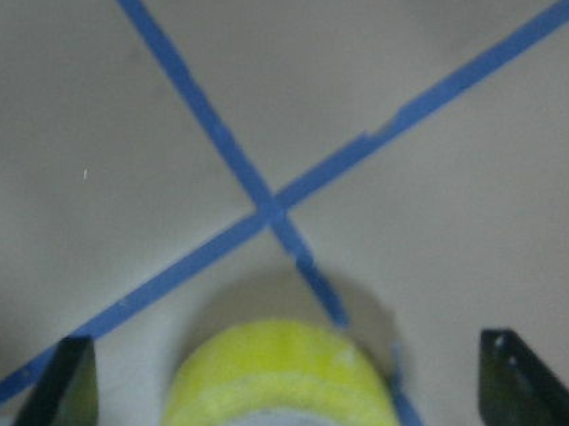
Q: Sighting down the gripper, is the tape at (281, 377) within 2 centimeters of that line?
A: no
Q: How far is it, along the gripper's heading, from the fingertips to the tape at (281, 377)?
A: approximately 84 millimeters
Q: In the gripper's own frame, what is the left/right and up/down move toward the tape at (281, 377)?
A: right 5 millimeters, down 53 millimeters
